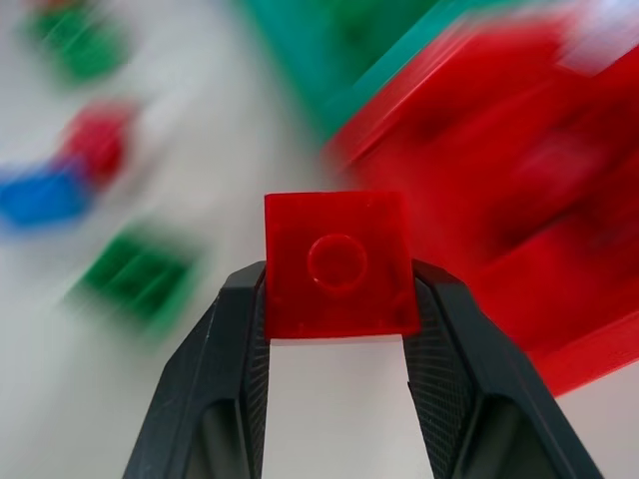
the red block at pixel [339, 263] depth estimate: 85 mm
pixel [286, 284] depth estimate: 84 mm
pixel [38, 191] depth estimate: 164 mm
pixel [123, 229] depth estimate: 177 mm
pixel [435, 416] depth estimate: 73 mm
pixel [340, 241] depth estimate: 85 mm
